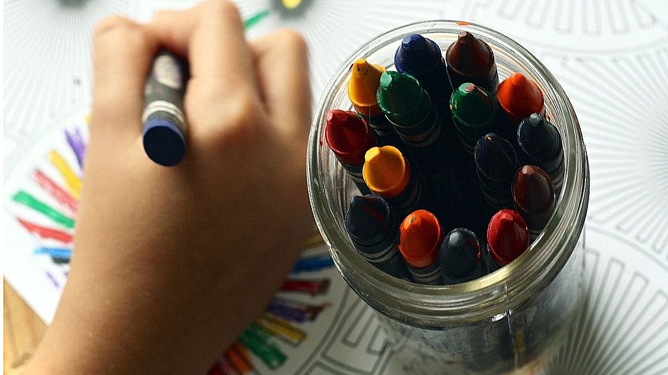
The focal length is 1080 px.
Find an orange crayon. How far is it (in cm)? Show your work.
Position in the image: (422, 246)
Endpoints: (416, 210), (427, 283)
Size in the image = sqrt((427 - 416)^2 + (283 - 210)^2) = 74 px
Real size ≈ 1.9 cm
Distance = focal length * real size / size in the image = 1080 * 1.9 / 74 = 27.7 cm
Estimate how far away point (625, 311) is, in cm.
36.2
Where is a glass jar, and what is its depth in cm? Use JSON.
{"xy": [487, 303], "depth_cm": 28.5}
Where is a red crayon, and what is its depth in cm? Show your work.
Position in the image: (349, 143)
Endpoints: (338, 109), (365, 194)
Size in the image = sqrt((365 - 338)^2 + (194 - 109)^2) = 89 px
Real size ≈ 2.4 cm
Distance = focal length * real size / size in the image = 1080 * 2.4 / 89 = 29.1 cm
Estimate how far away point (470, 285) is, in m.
0.28
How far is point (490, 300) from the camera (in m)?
0.28
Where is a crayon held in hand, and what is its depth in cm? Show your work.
Position in the image: (165, 110)
Endpoints: (164, 164), (167, 51)
Size in the image = sqrt((167 - 164)^2 + (164 - 51)^2) = 113 px
Real size ≈ 3.9 cm
Distance = focal length * real size / size in the image = 1080 * 3.9 / 113 = 37.3 cm
